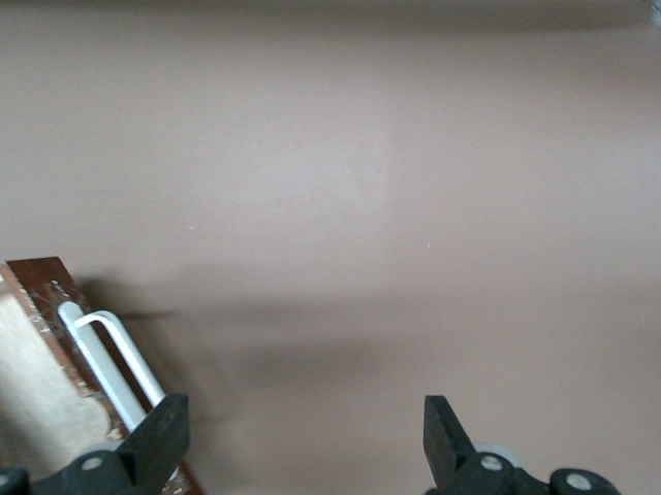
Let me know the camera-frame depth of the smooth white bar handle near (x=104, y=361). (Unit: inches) 14.9
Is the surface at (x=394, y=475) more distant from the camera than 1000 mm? no
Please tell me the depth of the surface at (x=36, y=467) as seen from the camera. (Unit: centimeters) 44.1
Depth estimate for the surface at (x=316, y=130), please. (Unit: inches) 21.7
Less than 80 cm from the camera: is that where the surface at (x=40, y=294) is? yes
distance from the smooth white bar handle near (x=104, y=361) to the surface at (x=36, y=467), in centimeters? 18.5
